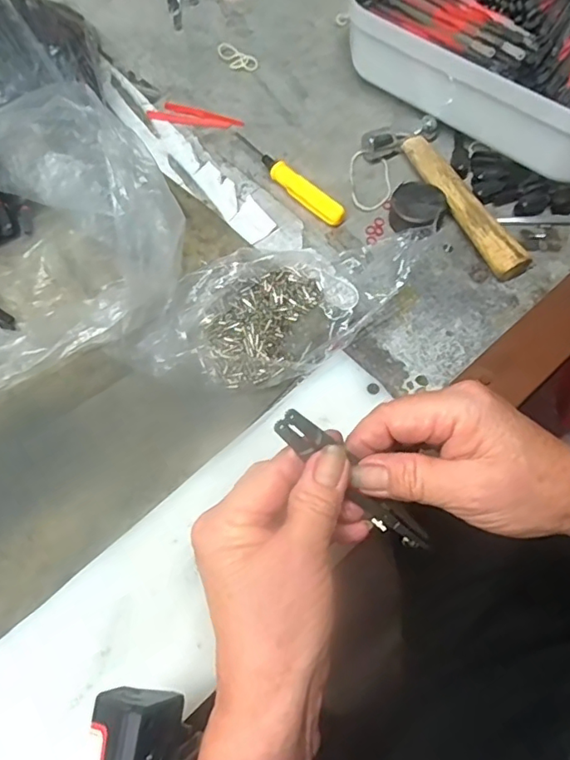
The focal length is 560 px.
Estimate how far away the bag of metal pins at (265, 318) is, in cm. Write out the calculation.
Opposite edges: (132, 357), (435, 229)
Real size across the view ≈ 21.9 cm
Size in pixels = √((435 - 132)² + (357 - 229)²) = 329 px
Depth = focal length · real size / size in pixels = 560 · 21.9 / 329 = 37.3 cm
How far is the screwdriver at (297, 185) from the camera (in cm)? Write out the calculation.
Opposite edges: (236, 135), (345, 216)
Real size across the view ≈ 10.5 cm
Size in pixels = √((345 - 236)² + (216 - 135)²) = 136 px
Depth = focal length · real size / size in pixels = 560 · 10.5 / 136 = 43.2 cm
